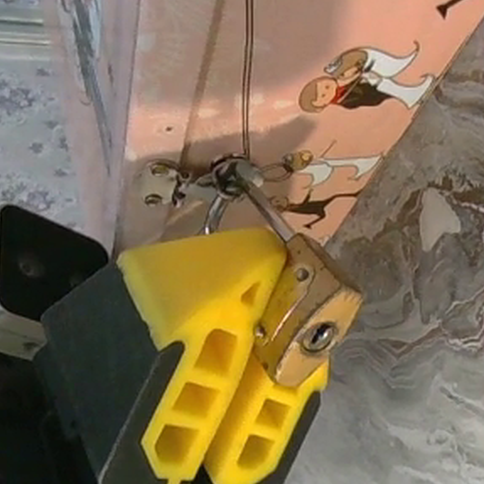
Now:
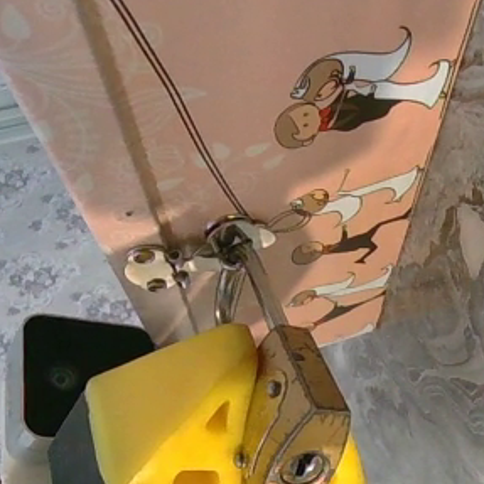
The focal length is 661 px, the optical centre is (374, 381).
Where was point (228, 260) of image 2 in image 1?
[224, 191]
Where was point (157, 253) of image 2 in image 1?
[171, 170]
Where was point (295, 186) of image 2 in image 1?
[293, 143]
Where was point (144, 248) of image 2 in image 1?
[162, 162]
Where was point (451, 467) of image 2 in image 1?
[356, 423]
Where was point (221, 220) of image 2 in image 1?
[227, 156]
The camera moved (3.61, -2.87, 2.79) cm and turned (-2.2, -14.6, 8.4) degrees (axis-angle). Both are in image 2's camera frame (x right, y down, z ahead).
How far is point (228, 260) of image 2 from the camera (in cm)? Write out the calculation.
In image 1: (224, 191)
Lens distortion: small
Without the rotation = (224, 191) rotated by (2.2, 14.6, -8.4) degrees = (366, 181)
Disparity in x = 366 - 228 = 138 px
Pixels from centre = 366 - 374 = -8 px
Depth = (focal length * move right - pixels from centre * move ahead) / disparity = (661 * 3.61 - (-8) * 2.79) / 138 = (2386.21 - (-22.32)) / 138 = 2408.53 / 138 = 17.5 cm
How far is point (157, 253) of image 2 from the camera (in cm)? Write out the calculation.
In image 1: (171, 170)
Lens distortion: small
Without the rotation = (171, 170) rotated by (2.2, 14.6, -8.4) degrees = (315, 172)
Disparity in x = 315 - 157 = 158 px
Pixels from centre = 315 - 374 = -59 px
Depth = (focal length * move right - pixels from centre * move ahead) / disparity = (661 * 3.61 - (-59) * 2.79) / 158 = (2386.21 - (-164.61)) / 158 = 2550.82 / 158 = 16.1 cm
